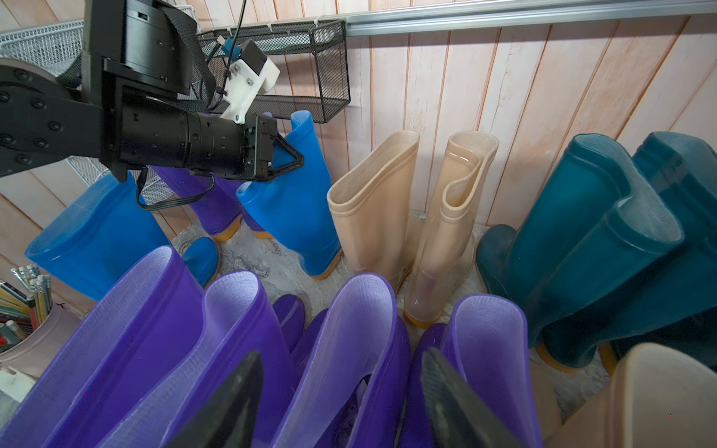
How far to go forward till I'm level with the dark teal boot @ column 601, row 226? Reply in plain English.
=> 138 millimetres from the fingertips.
The dark teal boot @ column 601, row 226 sits on which side of the fingers, left or right? Reply in plain English.
=> The dark teal boot @ column 601, row 226? right.
